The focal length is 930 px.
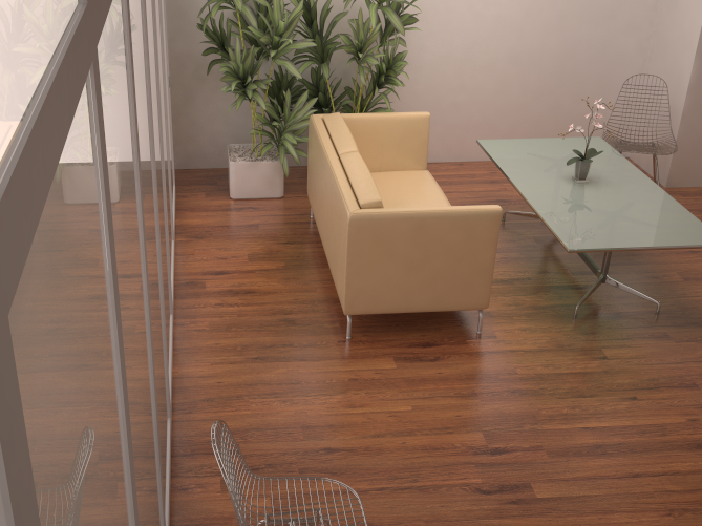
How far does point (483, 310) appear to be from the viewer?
5.82 metres

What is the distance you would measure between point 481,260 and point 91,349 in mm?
3999

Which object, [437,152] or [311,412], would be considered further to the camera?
[437,152]

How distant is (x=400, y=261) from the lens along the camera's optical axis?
17.2 feet

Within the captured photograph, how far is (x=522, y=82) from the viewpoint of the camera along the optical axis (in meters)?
7.93

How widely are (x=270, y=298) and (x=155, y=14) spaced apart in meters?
1.95

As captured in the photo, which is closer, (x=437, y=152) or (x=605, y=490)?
(x=605, y=490)

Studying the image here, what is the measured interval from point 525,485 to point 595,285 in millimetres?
1937

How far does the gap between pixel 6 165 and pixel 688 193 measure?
7450 millimetres

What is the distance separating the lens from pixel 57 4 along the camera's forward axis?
1278 mm

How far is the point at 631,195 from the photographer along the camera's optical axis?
6.09 m

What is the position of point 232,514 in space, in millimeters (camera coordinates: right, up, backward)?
(-525, -1116, -4035)

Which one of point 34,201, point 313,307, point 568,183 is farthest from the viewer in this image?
point 568,183

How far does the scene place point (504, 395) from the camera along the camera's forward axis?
4988 millimetres

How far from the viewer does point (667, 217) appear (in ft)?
19.0

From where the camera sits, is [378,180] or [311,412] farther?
[378,180]

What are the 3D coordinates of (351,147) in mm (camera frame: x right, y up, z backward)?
(-4, 728, -5916)

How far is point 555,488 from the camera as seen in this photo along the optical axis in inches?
170

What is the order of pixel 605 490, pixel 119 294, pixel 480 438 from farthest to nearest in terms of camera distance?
1. pixel 480 438
2. pixel 605 490
3. pixel 119 294

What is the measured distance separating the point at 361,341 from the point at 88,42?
3950 millimetres

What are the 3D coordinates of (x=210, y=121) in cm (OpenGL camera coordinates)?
(-116, 117, -764)

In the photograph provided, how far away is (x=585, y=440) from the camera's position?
4671mm

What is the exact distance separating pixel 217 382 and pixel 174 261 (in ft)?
4.94
